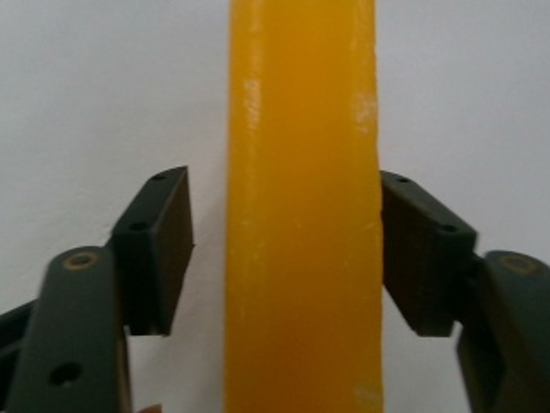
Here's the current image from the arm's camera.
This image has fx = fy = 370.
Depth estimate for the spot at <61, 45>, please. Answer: The distance between the lens and the spot at <61, 45> is 13 cm.
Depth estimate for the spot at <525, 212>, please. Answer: The distance between the lens and the spot at <525, 212> is 14 cm.
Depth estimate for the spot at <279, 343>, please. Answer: The distance between the lens and the spot at <279, 343> is 7 cm.
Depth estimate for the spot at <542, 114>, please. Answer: The distance between the lens and the spot at <542, 114> is 15 cm.
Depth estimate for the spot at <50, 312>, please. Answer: The distance between the lens and the spot at <50, 312> is 6 cm.
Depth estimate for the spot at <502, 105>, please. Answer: The distance between the lens and the spot at <502, 105> is 15 cm.
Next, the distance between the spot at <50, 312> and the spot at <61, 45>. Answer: The spot at <50, 312> and the spot at <61, 45> sit about 12 cm from each other.
